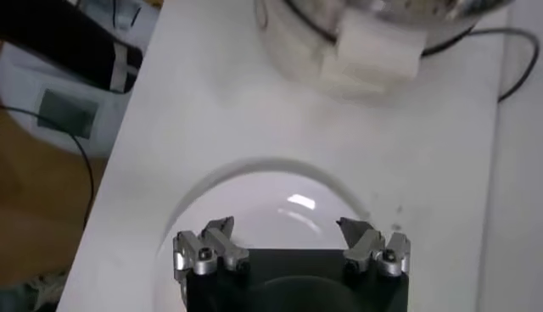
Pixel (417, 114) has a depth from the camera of 0.47m.
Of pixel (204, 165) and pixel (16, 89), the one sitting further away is pixel (16, 89).
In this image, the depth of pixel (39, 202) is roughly 1.03m.
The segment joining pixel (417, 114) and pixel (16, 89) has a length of 1.13m.
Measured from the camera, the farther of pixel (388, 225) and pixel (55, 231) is pixel (55, 231).
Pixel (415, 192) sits 0.45m from the camera.
